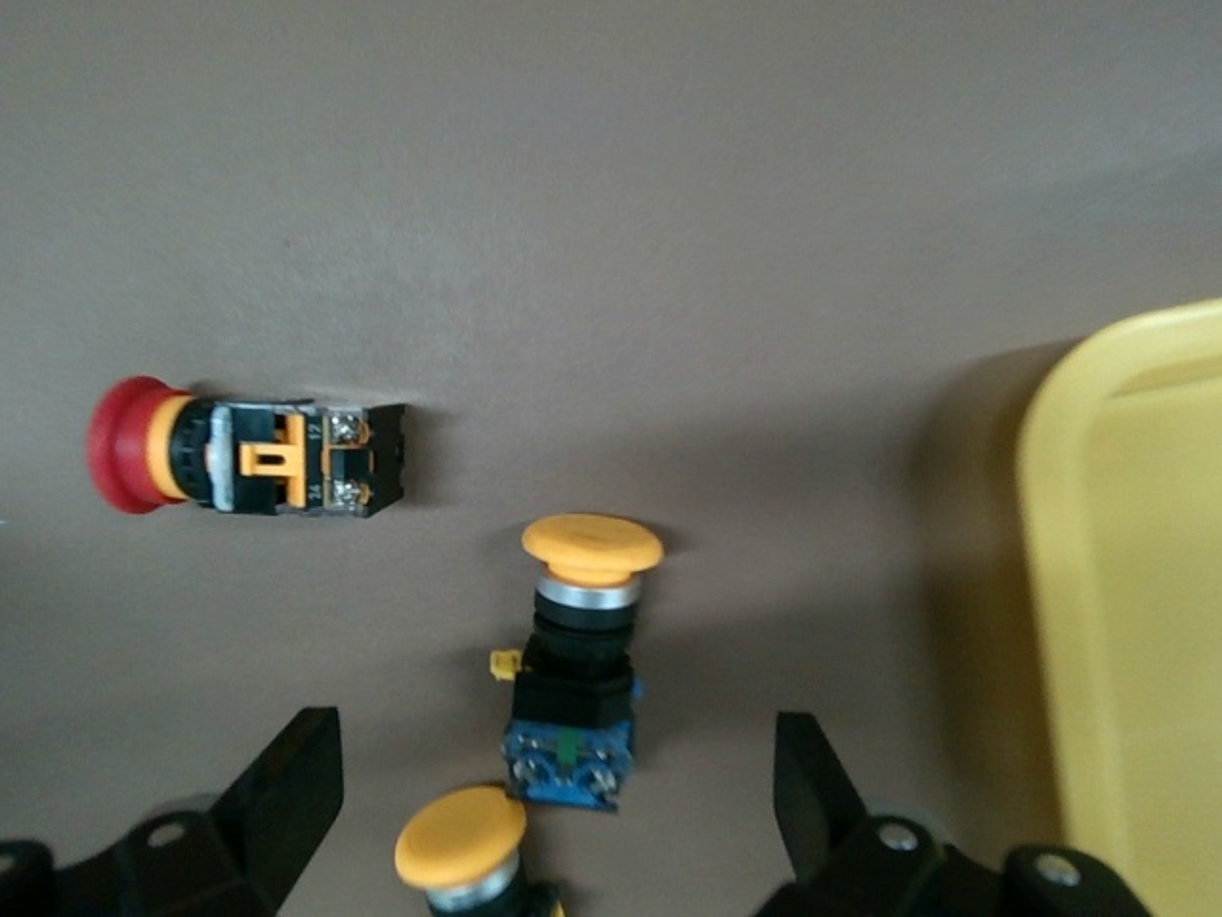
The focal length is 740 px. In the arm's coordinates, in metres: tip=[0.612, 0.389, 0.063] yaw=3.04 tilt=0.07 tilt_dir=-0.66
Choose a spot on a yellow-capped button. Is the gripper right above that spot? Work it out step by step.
Yellow-capped button: pixel (596, 553)
Where the gripper would land: (580, 679)
Error right in the picture ≈ 0.005 m
Error up in the picture ≈ 0.033 m
Picture right, in the arm's axes = (cos(yaw), sin(yaw)) = (cos(3.04), sin(3.04)) = (-0.995, 0.101)
Picture up, in the arm's axes = (-sin(yaw), cos(yaw)) = (-0.101, -0.995)
Move = error right * picture right + error up * picture up = 0.005 * (-0.995, 0.101) + 0.033 * (-0.101, -0.995) = (-0.008, -0.032) m
Target = tip + move = (0.612, 0.389) + (-0.008, -0.032) = (0.604, 0.357) m
Distance to move = sqrt((-0.008)^2 + (-0.032)^2) = 0.033 m
Lined up (within 0.02 m)? 0.033 >= 0.02, so no
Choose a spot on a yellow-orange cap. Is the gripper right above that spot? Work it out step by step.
Yellow-orange cap: pixel (464, 831)
Where the gripper would land: (580, 679)
Error right in the picture ≈ -0.034 m
Error up in the picture ≈ -0.047 m
Picture right, in the arm's axes = (cos(yaw), sin(yaw)) = (cos(3.04), sin(3.04)) = (-0.995, 0.101)
Picture up, in the arm's axes = (-sin(yaw), cos(yaw)) = (-0.101, -0.995)
Move = error right * picture right + error up * picture up = -0.034 * (-0.995, 0.101) + (-0.047) * (-0.101, -0.995) = (0.039, 0.043) m
Target = tip + move = (0.612, 0.389) + (0.039, 0.043) = (0.651, 0.432) m
Distance to move = sqrt(0.039^2 + 0.043^2) = 0.058 m
Lined up (within 0.02 m)? 0.058 >= 0.02, so no
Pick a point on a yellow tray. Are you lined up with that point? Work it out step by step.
Yellow tray: pixel (1121, 428)
Where the gripper would land: (580, 679)
Error right in the picture ≈ 0.154 m
Error up in the picture ≈ 0.062 m
Picture right, in the arm's axes = (cos(yaw), sin(yaw)) = (cos(3.04), sin(3.04)) = (-0.995, 0.101)
Picture up, in the arm's axes = (-sin(yaw), cos(yaw)) = (-0.101, -0.995)
Move = error right * picture right + error up * picture up = 0.154 * (-0.995, 0.101) + 0.062 * (-0.101, -0.995) = (-0.159, -0.046) m
Target = tip + move = (0.612, 0.389) + (-0.159, -0.046) = (0.453, 0.343) m
Distance to move = sqrt((-0.159)^2 + (-0.046)^2) = 0.166 m
Lined up (within 0.02 m)? 0.166 >= 0.02, so no
